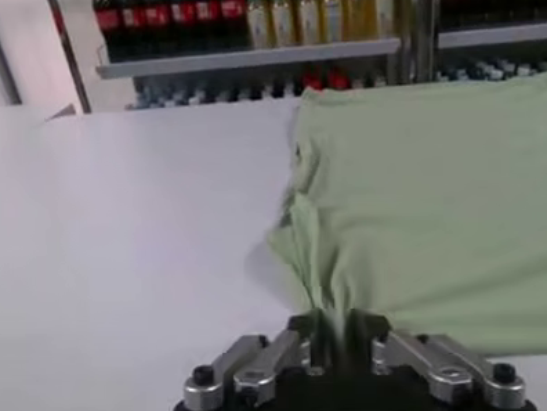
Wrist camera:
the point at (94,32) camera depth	1.374 m
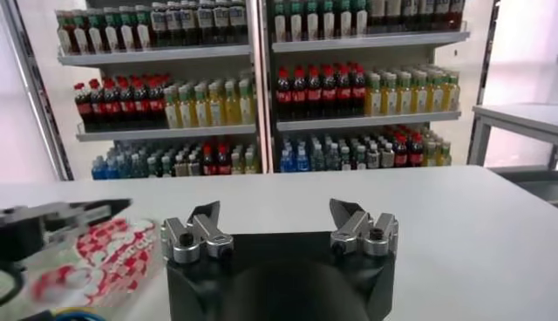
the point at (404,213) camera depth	0.447 m
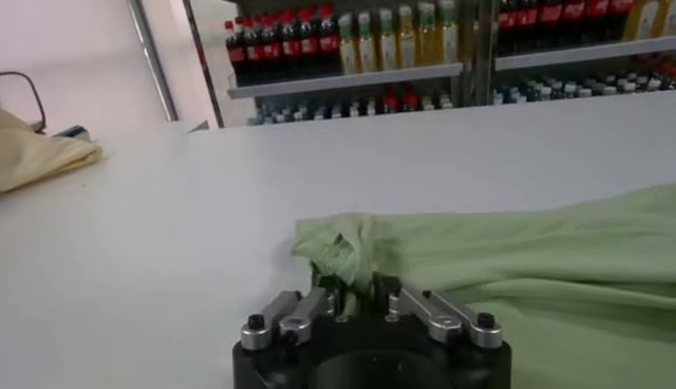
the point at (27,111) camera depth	2.024 m
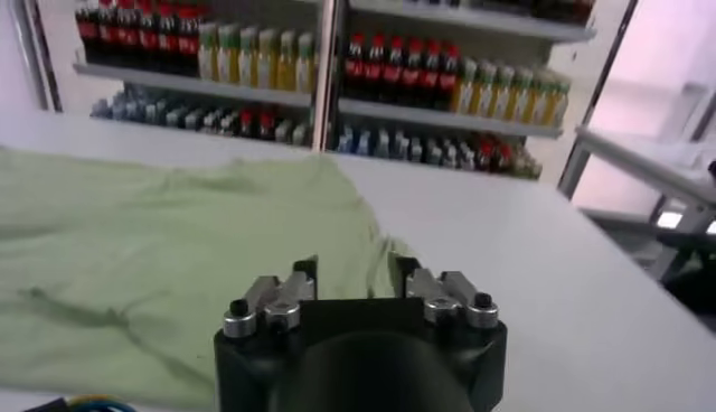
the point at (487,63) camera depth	1.434 m
